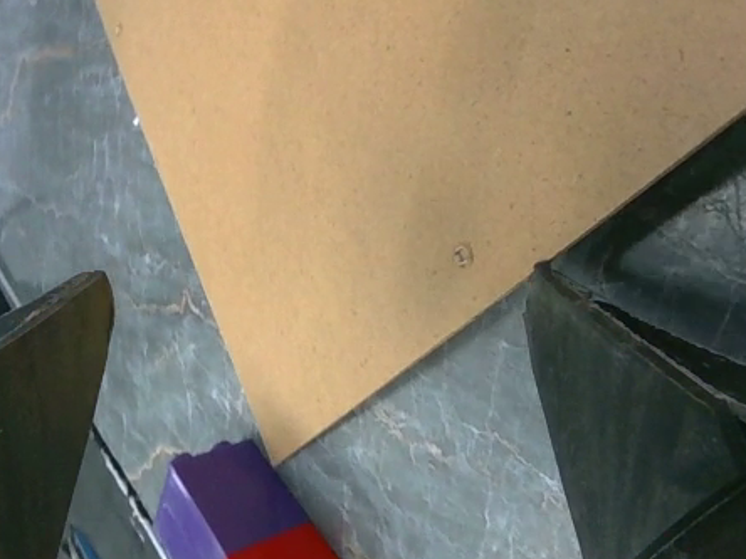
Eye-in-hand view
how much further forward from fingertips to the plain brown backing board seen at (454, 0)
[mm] 54 millimetres.
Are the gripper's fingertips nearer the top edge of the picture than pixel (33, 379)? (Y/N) Y.
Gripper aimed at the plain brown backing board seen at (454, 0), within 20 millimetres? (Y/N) N.
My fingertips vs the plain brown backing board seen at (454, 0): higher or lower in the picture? Lower.
